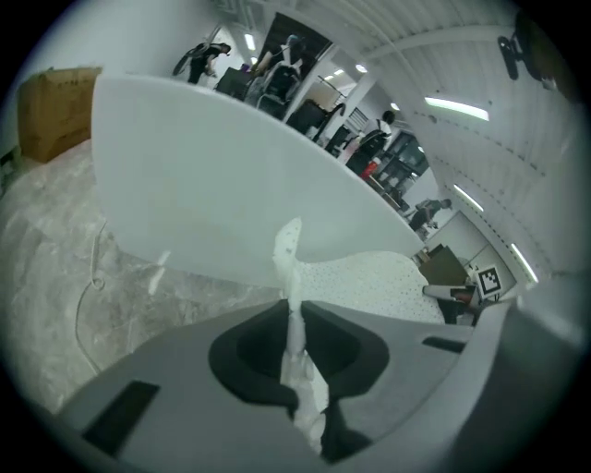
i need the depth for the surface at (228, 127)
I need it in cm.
About 26.5 centimetres.
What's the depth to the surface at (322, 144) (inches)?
Depth: 91.7 inches.
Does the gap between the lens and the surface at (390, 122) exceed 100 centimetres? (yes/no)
Yes
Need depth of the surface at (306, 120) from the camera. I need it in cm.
About 252.0 centimetres from the camera.
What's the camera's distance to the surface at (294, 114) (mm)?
I'd say 2473 millimetres.
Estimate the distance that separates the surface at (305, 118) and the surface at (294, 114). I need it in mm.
About 266 millimetres, straight-line.
